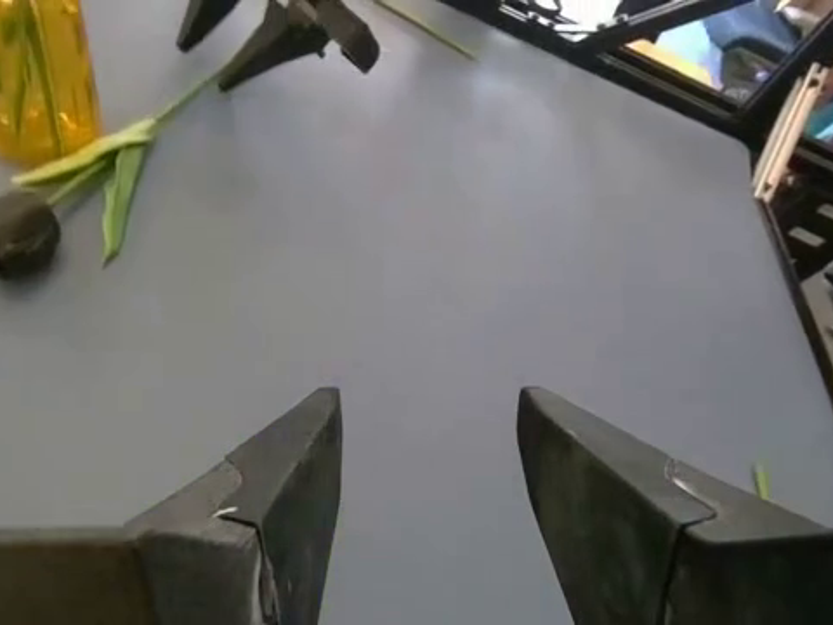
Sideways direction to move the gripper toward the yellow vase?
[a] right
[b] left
b
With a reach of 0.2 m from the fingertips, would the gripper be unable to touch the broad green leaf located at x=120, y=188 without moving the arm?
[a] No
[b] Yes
b
